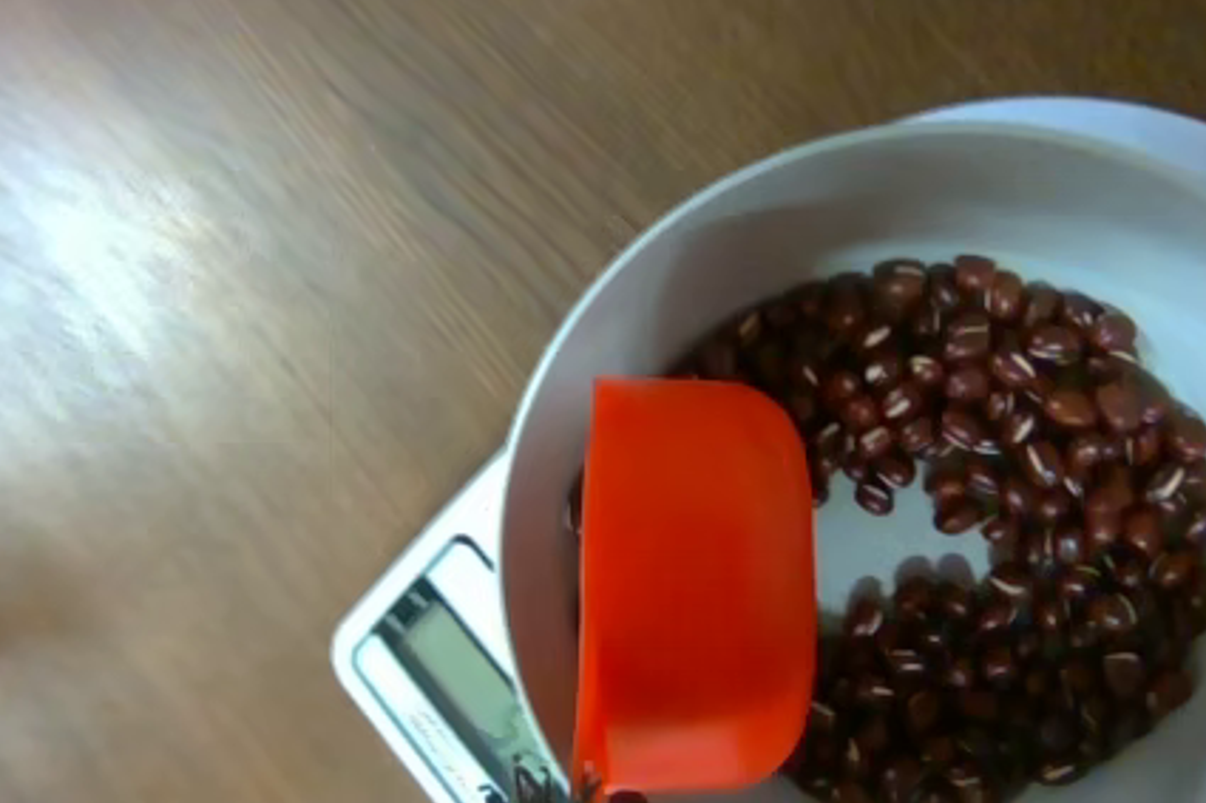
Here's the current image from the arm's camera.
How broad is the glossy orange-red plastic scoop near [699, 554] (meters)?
0.029 m
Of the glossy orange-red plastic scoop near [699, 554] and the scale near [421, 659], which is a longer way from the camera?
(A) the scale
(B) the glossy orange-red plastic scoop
(A)
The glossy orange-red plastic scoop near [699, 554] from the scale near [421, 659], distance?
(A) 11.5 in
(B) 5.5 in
(B)
